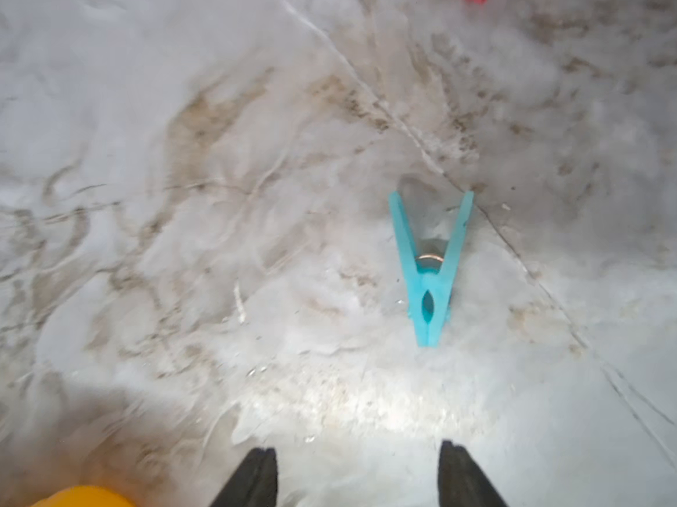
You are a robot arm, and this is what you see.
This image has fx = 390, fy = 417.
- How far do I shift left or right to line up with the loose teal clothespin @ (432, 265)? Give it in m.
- Right 0.027 m.
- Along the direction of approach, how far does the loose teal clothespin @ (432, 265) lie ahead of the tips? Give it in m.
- 0.070 m.
